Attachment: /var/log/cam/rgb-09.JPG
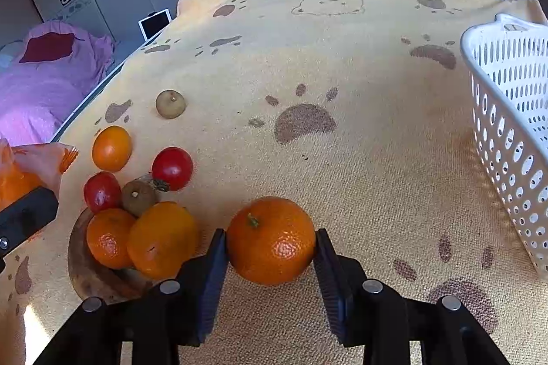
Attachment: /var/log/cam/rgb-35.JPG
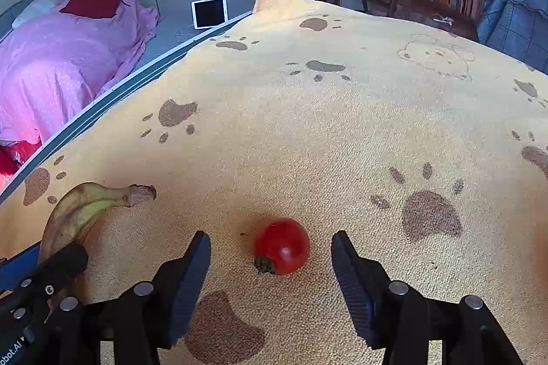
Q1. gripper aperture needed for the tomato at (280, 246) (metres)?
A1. 0.028 m.

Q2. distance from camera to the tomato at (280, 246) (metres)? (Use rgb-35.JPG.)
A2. 0.123 m.

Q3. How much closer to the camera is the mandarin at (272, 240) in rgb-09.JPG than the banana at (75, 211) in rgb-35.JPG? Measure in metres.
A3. 0.023 m.

